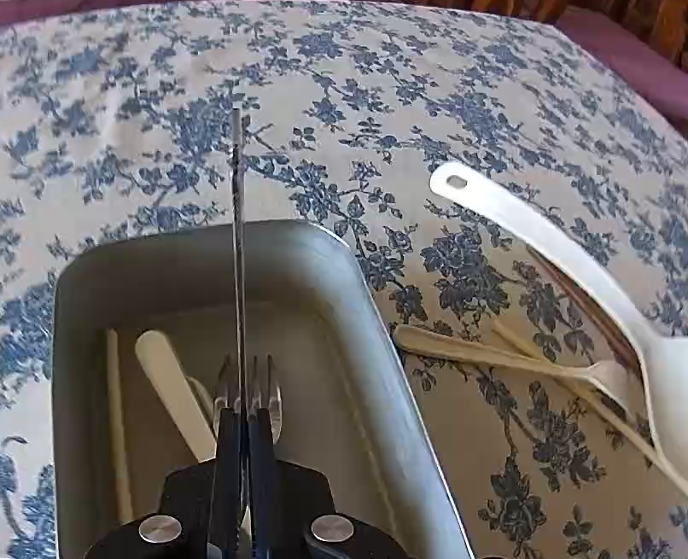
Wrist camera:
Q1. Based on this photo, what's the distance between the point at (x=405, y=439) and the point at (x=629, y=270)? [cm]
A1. Estimated: 24 cm.

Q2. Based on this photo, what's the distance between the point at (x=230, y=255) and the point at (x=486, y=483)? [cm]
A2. Estimated: 15 cm.

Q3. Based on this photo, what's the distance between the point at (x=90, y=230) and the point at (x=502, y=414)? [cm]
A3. Estimated: 24 cm.

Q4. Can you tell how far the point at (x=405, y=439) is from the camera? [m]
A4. About 0.18 m from the camera.

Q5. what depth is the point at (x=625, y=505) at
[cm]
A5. Roughly 22 cm.

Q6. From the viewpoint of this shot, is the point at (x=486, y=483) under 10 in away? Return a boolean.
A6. True

